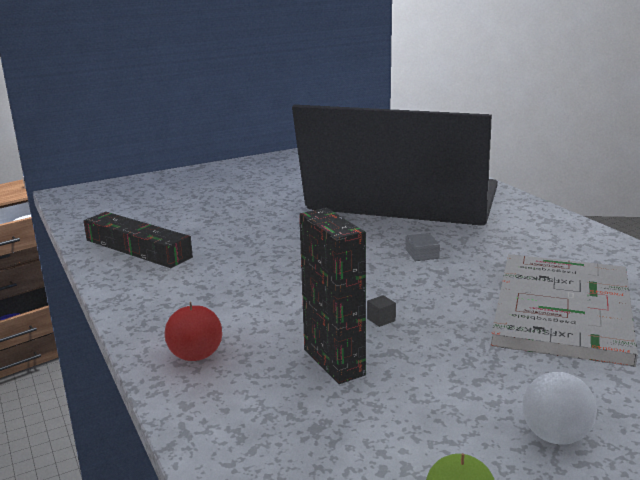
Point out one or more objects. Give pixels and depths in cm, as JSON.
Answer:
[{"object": "block", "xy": [422, 247], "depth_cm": 110.9}, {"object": "box", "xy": [139, 239], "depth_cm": 113.3}]

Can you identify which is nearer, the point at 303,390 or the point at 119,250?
the point at 303,390

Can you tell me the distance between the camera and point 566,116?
354.1 cm

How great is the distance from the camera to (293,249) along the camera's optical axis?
3.833 ft

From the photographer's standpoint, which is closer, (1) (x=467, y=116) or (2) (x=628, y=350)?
(2) (x=628, y=350)

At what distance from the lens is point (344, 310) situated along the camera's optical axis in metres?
0.79

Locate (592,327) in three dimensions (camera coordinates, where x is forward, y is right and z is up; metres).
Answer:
(0.890, 0.333, -0.107)

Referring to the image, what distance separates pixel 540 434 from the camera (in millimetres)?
703

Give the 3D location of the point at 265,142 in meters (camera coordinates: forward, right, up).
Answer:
(1.659, -0.124, 0.222)

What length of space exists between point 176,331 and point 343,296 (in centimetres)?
20.6

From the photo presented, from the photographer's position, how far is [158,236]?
1.13 meters

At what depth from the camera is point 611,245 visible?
1.15 m

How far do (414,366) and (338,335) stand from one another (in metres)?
0.12

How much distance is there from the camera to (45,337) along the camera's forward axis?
8.306 ft

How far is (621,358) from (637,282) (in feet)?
0.75

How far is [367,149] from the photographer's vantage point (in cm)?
121.5

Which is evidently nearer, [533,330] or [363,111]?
[533,330]

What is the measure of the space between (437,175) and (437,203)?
0.06m
